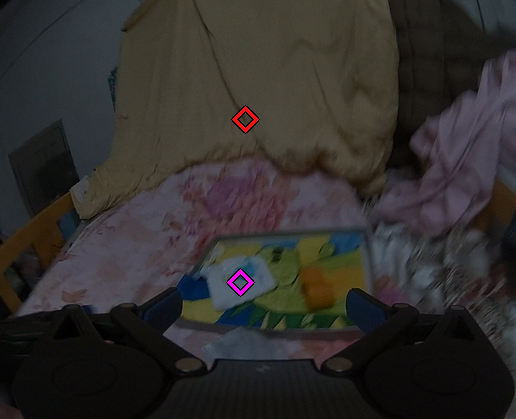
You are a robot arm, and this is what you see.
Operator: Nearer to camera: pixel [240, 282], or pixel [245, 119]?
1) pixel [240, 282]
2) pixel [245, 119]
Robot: 1) pixel [240, 282]
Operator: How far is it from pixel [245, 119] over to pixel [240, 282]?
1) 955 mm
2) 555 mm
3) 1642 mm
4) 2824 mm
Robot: 2) 555 mm
